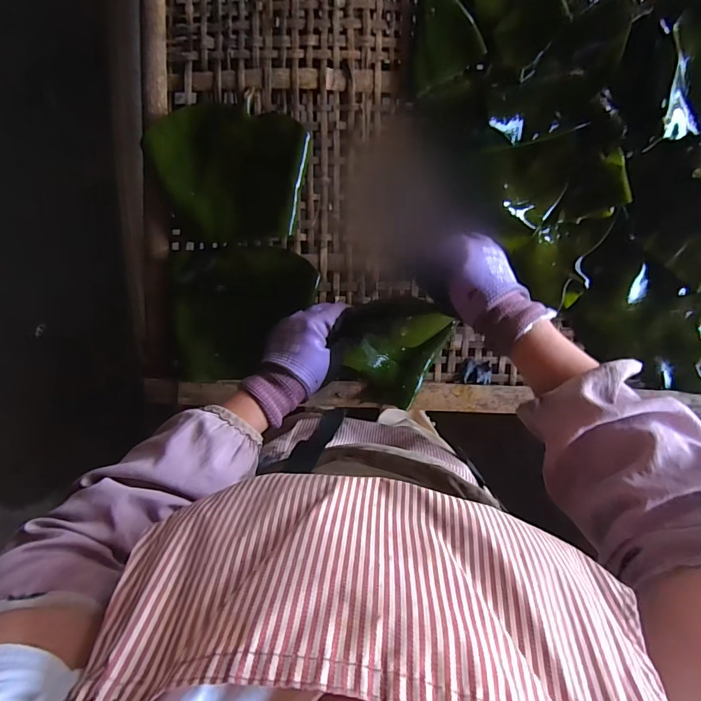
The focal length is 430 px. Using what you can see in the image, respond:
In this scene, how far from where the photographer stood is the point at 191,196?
557 mm

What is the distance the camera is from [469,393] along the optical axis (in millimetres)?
592

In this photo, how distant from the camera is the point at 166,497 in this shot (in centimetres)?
32.9

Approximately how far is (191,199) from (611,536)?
57.3cm

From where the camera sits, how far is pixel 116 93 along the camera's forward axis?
2.011ft

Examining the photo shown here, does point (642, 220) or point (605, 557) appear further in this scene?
point (642, 220)

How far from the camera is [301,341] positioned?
400mm

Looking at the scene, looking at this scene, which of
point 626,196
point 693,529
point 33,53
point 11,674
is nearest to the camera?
point 11,674

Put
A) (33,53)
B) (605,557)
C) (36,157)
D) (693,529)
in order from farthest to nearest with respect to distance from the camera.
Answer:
1. (36,157)
2. (33,53)
3. (605,557)
4. (693,529)

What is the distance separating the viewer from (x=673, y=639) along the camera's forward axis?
0.229 meters

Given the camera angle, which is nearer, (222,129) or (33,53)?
(222,129)

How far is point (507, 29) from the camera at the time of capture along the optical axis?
53.5 centimetres

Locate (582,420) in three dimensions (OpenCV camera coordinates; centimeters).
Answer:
(16.8, 5.1, 30.7)

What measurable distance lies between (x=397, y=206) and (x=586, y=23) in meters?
0.311

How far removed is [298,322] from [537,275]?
31.8cm

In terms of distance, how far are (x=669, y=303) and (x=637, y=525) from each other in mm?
398

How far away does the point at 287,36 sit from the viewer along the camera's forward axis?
0.550 meters

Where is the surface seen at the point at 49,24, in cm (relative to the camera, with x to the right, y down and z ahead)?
(-109.4, -118.2, 154.7)

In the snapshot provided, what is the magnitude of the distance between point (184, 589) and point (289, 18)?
0.644 metres

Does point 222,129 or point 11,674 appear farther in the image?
point 222,129

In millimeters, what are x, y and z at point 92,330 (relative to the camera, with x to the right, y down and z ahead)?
(-1098, -87, 1814)

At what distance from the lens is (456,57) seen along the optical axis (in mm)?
547

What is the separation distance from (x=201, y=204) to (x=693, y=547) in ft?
1.946
